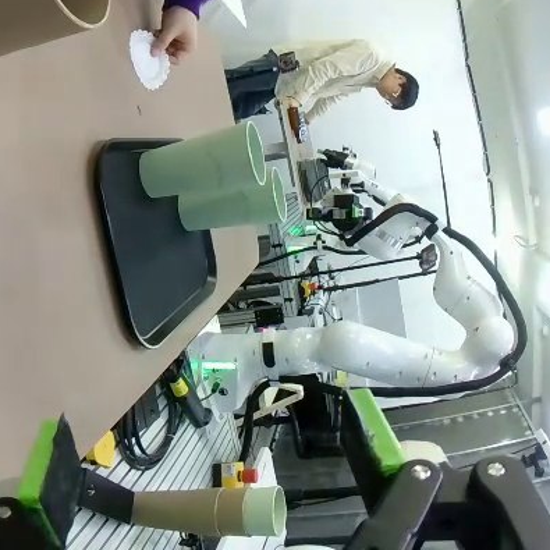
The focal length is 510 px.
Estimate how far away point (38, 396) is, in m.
0.403
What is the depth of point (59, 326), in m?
0.452
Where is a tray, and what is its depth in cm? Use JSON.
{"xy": [162, 263], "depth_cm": 70.0}
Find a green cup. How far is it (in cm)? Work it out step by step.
Location: (224, 159)
Edge pixels: (140, 170), (262, 151)
Span in pixels = sqrt((262 - 140)**2 + (170 - 151)**2) = 123 px
True span ~ 16.4 cm
Distance from the camera = focal length * true span / span in pixels = 510 * 16.4 / 123 = 68.0 cm
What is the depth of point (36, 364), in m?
0.409
